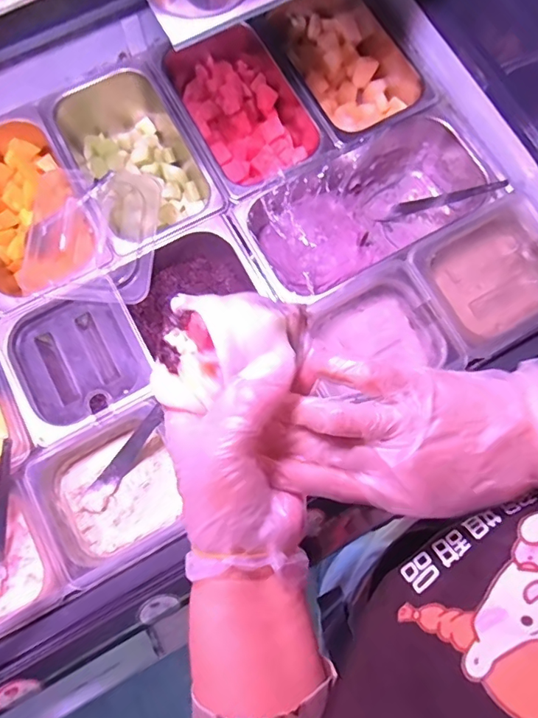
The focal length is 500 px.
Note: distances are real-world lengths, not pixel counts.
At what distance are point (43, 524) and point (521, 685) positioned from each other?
507 millimetres

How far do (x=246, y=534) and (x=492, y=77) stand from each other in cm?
62.6

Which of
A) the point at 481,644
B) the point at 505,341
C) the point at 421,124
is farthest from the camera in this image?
the point at 421,124

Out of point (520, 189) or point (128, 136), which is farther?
point (128, 136)

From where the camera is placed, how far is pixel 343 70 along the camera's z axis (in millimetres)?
737

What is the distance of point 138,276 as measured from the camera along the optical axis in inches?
24.76

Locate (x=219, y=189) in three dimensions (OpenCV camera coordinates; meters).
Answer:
(-0.065, -0.222, 0.656)

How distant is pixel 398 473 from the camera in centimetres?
26.8

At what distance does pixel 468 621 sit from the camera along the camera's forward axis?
26.4 centimetres

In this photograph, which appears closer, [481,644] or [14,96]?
[481,644]

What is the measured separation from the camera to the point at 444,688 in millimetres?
241

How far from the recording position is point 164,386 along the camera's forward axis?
0.31 m

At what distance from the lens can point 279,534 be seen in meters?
0.27

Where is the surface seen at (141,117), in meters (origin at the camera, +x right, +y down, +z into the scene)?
(-0.193, -0.365, 0.759)

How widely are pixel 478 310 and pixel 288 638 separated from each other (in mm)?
482

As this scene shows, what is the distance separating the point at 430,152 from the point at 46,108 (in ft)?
1.74

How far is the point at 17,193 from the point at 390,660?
70.0 cm

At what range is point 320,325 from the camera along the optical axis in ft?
2.00

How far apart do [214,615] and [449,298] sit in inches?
18.98

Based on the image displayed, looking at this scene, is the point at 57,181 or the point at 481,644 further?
the point at 57,181

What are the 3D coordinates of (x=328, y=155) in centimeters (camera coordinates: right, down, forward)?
(7.8, -26.8, 65.9)

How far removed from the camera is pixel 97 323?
0.63 meters

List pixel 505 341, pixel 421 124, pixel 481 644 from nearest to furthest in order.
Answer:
pixel 481 644 → pixel 505 341 → pixel 421 124
